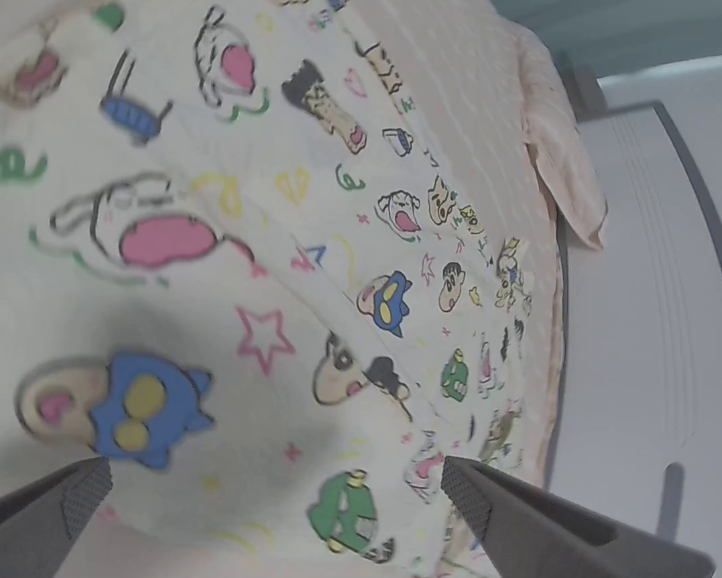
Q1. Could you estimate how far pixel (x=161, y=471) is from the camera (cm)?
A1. Pixel (x=161, y=471) sits about 9.3 cm away.

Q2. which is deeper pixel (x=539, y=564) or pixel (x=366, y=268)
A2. Pixel (x=366, y=268) sits farther back.

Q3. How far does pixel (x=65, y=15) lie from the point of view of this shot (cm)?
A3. Approximately 7.7 cm.

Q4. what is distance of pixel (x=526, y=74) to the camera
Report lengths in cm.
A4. It's about 77.8 cm away.

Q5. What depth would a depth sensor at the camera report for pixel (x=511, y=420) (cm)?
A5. Estimated at 41.2 cm.

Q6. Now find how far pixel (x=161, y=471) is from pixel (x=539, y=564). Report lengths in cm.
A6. Just about 10.8 cm.

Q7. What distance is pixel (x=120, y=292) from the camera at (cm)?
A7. Pixel (x=120, y=292) sits about 8.4 cm away.

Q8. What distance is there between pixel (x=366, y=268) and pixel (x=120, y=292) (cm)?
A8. It's about 13.0 cm.

